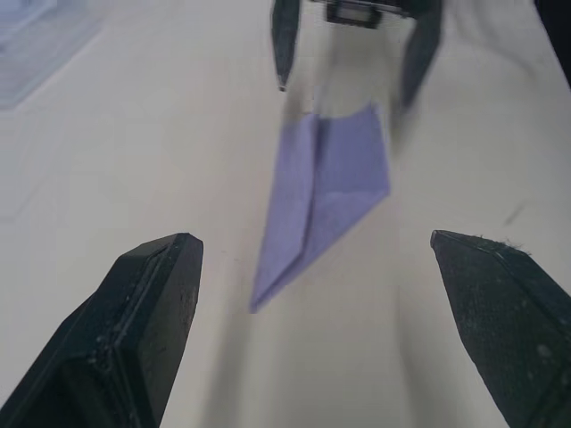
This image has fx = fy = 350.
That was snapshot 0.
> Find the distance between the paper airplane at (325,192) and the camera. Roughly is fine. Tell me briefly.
Looks like 21 cm.
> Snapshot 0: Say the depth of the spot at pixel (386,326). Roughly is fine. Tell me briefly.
Looks like 16 cm.
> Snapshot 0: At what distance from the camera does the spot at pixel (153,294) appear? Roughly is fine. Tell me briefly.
Depth: 7 cm.
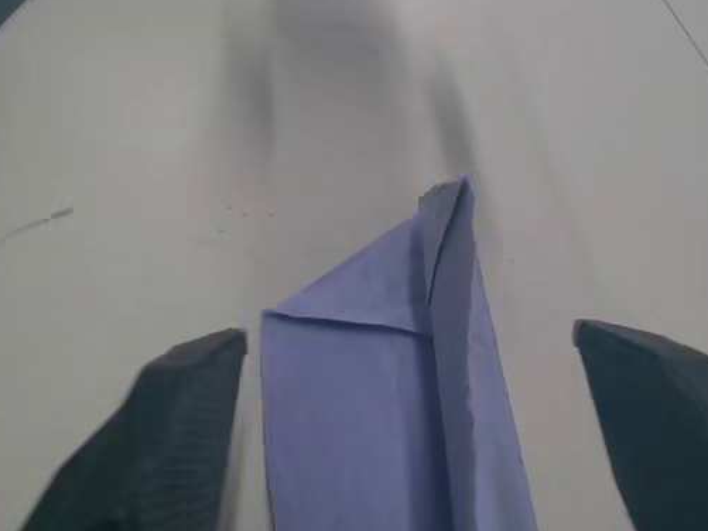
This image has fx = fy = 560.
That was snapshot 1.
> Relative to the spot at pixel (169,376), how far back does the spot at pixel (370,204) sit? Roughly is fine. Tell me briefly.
11 cm more distance.
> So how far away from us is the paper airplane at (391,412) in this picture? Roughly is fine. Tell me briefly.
Around 14 cm.
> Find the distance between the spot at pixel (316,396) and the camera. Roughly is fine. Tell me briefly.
13 cm or so.
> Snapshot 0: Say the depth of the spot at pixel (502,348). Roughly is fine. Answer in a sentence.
It's 7 cm away.
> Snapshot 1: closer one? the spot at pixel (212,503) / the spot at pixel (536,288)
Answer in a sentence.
The spot at pixel (212,503) is nearer the lens.
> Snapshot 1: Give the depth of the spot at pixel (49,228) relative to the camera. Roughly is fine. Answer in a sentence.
It's 14 cm away.
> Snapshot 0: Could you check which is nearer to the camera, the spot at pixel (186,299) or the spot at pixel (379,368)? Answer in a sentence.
The spot at pixel (186,299) is in front.
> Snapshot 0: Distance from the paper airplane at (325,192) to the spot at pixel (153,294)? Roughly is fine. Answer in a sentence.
It's about 16 cm.
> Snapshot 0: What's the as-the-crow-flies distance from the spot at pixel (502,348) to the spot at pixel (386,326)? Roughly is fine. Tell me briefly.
Around 9 cm, point to point.
